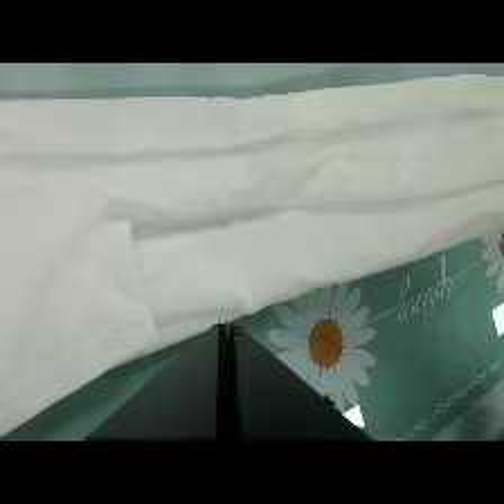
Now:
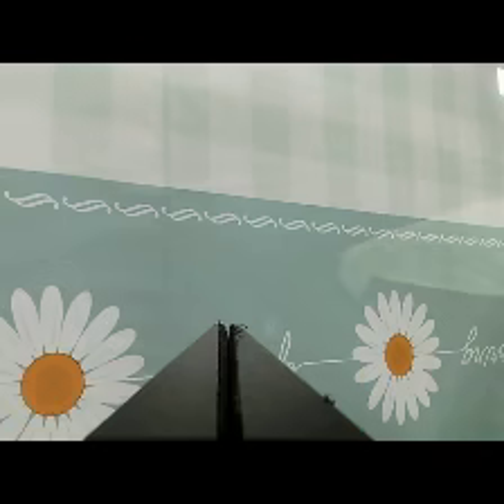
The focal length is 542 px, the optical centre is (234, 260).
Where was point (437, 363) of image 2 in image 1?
[371, 333]
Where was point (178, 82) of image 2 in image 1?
out of view
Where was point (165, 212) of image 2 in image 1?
out of view
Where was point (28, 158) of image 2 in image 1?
out of view
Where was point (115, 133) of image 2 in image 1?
out of view
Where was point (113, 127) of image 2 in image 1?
out of view
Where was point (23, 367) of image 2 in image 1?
out of view
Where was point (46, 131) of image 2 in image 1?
out of view
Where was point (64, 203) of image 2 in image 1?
out of view
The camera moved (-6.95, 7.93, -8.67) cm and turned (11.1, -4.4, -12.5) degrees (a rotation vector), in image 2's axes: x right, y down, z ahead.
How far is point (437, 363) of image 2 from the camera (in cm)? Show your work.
Same point in image 1: (371, 333)
Lens distortion: small
Without the rotation = (371, 333) rotated by (-11.1, 4.4, 12.5) degrees = (392, 482)
Shift in y = 482 - 363 = 119 px
Pixels from centre = 482 - 260 = 222 px
Depth = (focal length * move down - pixels from centre * move ahead) / shift = (542 * 7.93 - 222 * (-8.67)) / 119 = (4298.06 - (-1924.74)) / 119 = 6222.8 / 119 = 52.3 cm
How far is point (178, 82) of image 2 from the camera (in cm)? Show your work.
Same point in image 1: out of view, so can't triangulate
Estimated depth ≈ 39.4 cm
